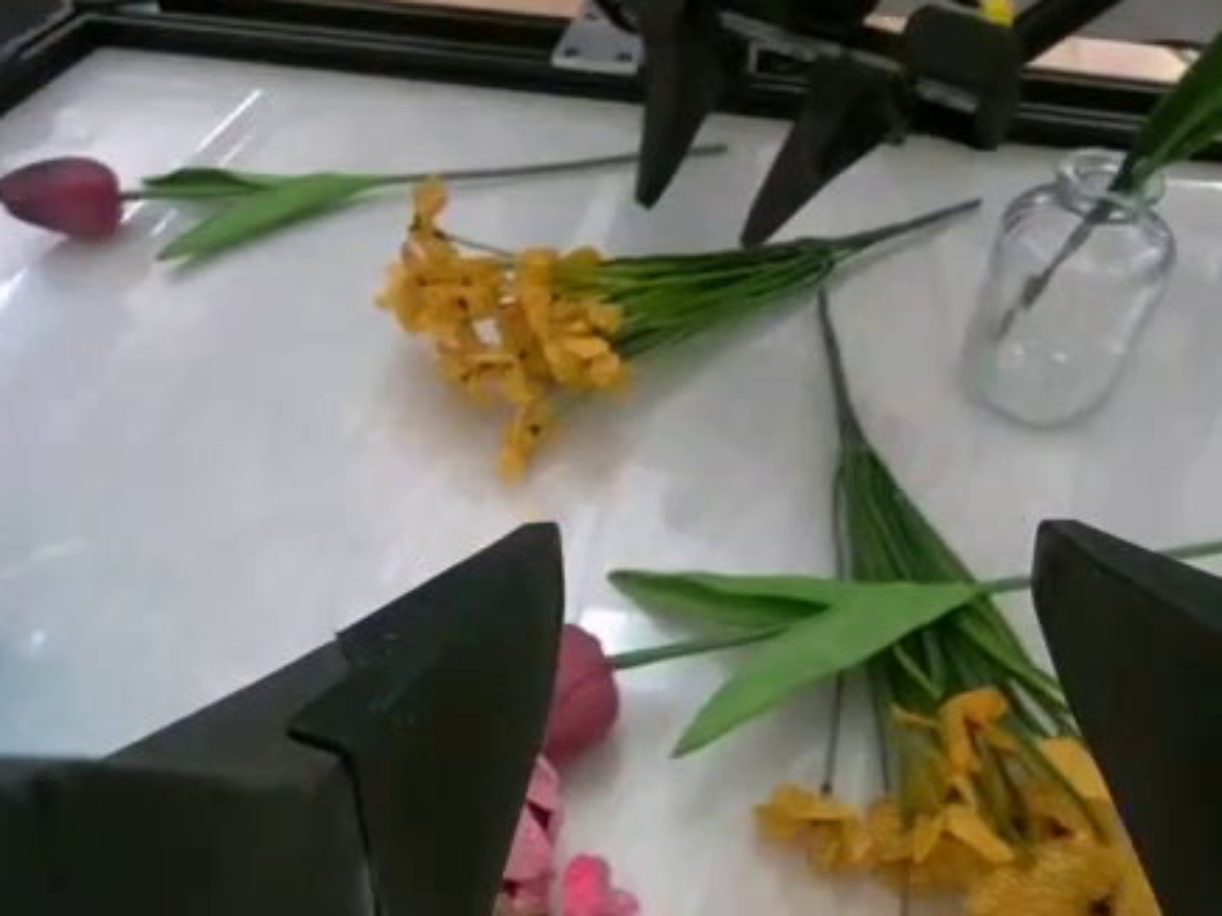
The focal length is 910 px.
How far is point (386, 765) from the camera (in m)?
0.063
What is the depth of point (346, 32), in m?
0.554
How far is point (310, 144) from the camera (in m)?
0.484
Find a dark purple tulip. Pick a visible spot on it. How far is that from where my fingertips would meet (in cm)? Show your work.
Where the fingertips would meet: at (797, 578), depth ≈ 11.0 cm
Dark purple tulip: at (60, 195), depth ≈ 39.6 cm
Forward = object depth - fingertip depth = 39.6 - 11.0 = 28.6 cm
Right of the fingertips ≈ -29.7 cm
Down from the fingertips ≈ -11.8 cm
Distance = √(forward² + right² + down²) = √(28.6² + (-29.7)² + (-11.8)²) = 42.9 cm
